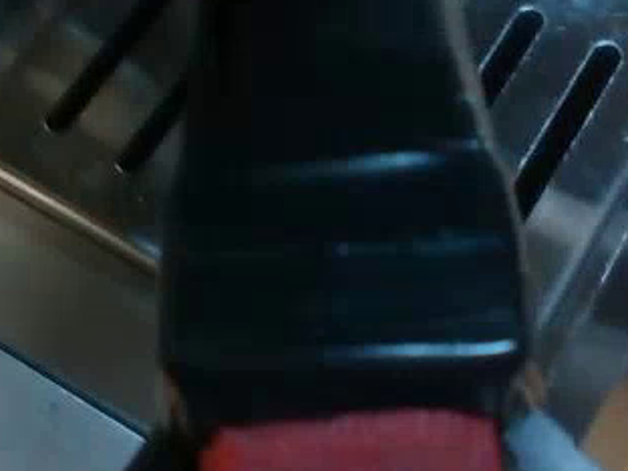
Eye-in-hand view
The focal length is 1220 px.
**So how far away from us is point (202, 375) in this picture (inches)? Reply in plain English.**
Point (202, 375) sits about 3.4 inches away.

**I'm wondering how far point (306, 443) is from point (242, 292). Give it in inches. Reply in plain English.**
They're about 0.5 inches apart.

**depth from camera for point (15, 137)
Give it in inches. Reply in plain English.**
That's 8.8 inches.

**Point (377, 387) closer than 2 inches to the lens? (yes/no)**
No

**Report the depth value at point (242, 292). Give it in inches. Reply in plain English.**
3.4 inches, roughly.

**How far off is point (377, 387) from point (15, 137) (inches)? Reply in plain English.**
roughly 6.0 inches

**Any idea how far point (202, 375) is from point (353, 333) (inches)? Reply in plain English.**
It's about 0.4 inches.

